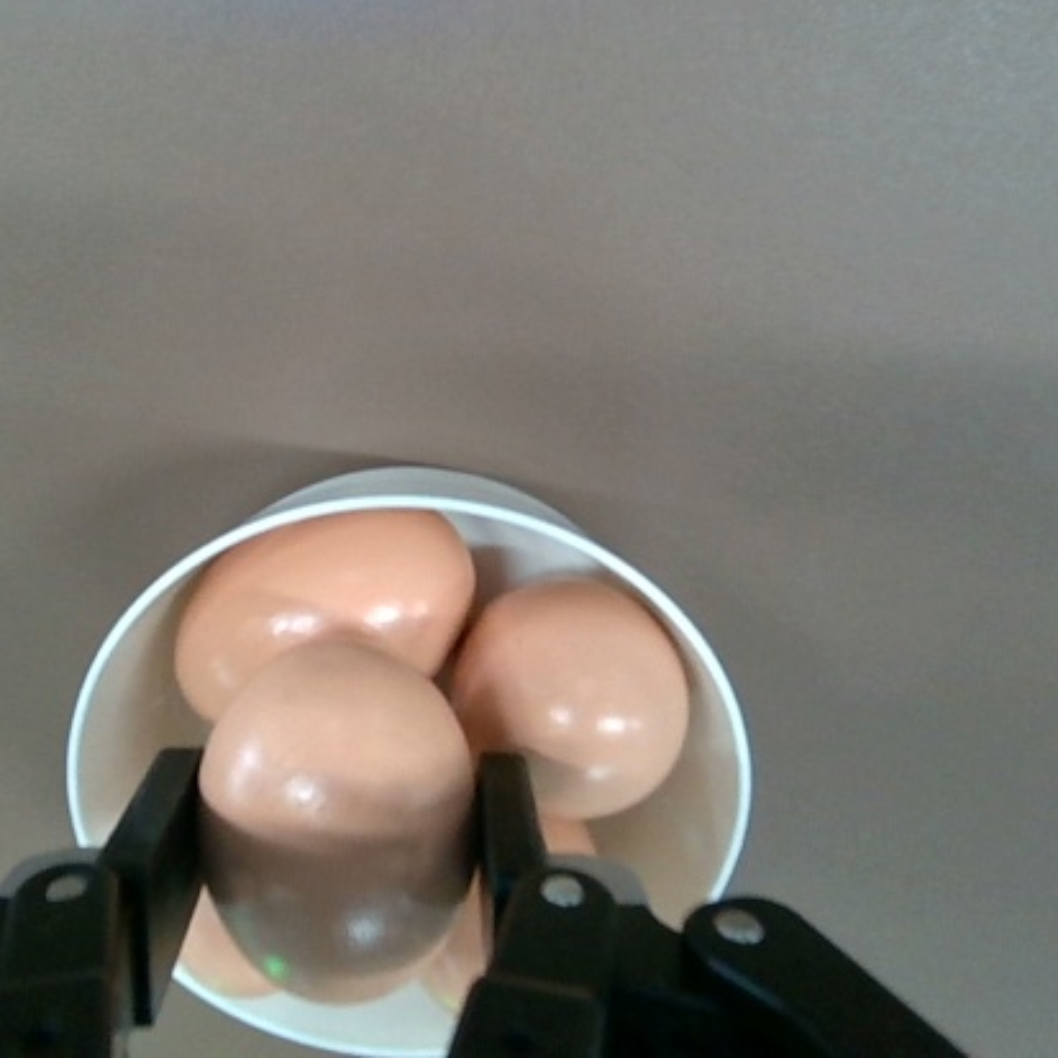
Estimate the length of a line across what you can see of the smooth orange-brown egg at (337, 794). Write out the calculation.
Actual size ≈ 4.9 cm
Opposite edges: (327, 641), (351, 989)
Size in the image = √((351 - 327)² + (989 - 641)²) = 349 px
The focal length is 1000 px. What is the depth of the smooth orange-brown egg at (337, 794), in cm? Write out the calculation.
Depth = focal length × actual size / size in the image = 1000 × 4.9 / 349 = 14.0 cm
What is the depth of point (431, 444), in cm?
20.1
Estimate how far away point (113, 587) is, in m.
0.21
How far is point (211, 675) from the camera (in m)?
0.18
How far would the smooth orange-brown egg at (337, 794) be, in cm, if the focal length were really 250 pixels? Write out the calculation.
Depth = focal length × actual size / size in the image = 250 × 4.9 / 349 = 3.5 cm
